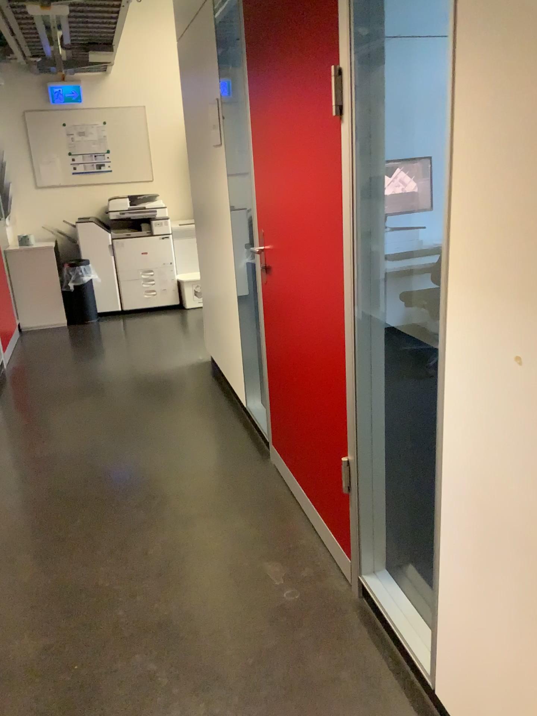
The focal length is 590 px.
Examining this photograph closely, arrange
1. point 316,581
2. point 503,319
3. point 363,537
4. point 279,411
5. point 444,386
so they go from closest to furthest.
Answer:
point 503,319 < point 444,386 < point 363,537 < point 316,581 < point 279,411

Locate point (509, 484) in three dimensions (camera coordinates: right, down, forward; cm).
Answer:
(44, 24, 108)

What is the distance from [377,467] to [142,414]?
2019 millimetres

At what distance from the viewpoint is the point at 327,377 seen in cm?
200

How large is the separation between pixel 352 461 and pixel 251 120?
1371 mm

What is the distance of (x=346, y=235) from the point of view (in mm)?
1625

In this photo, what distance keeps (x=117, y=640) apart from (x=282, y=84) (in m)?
1.88

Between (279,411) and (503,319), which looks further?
(279,411)

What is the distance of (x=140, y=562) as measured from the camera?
221 centimetres

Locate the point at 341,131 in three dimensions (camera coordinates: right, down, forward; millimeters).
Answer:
(197, -583, 1579)

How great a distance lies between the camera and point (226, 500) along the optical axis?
8.50 feet

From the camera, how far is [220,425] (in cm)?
331

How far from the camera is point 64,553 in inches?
89.9

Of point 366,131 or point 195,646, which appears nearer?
point 366,131

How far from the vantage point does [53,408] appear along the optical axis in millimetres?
3668

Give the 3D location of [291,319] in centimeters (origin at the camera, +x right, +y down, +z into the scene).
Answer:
(9, -12, 228)

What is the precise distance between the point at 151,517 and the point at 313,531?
69cm

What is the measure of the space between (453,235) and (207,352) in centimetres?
340

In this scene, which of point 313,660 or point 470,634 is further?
point 313,660

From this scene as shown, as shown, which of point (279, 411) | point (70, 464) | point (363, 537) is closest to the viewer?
point (363, 537)

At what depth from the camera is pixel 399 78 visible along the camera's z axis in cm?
150

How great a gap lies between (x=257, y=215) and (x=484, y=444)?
5.26 feet

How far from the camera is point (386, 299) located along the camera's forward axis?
1.68m
